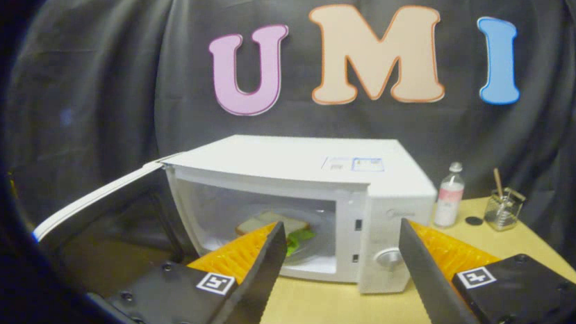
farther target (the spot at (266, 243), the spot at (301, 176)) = spot at (301, 176)
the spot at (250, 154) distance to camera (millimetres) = 395
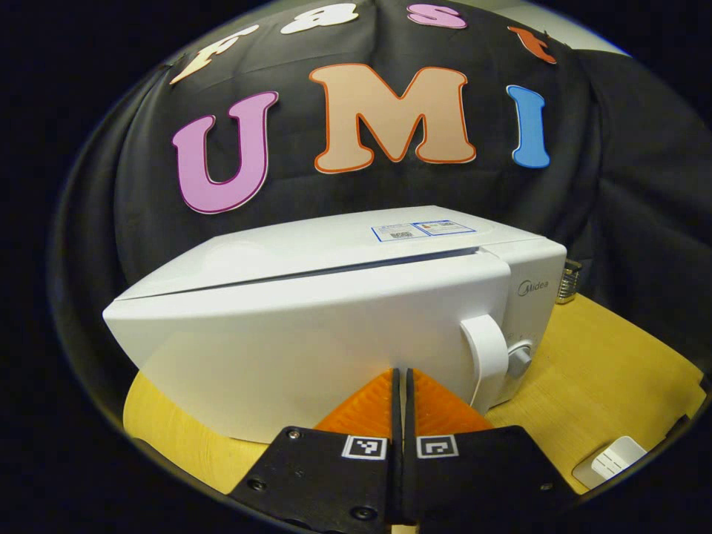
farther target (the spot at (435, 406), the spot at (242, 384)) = spot at (242, 384)
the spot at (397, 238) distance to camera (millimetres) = 185
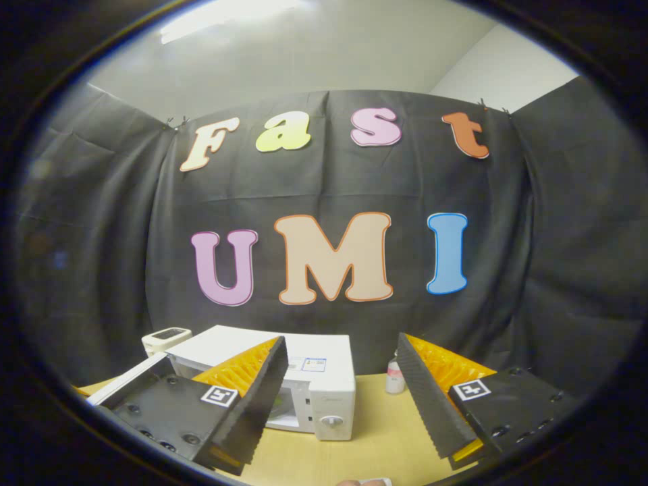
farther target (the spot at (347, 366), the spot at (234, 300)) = spot at (234, 300)
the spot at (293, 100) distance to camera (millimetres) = 732
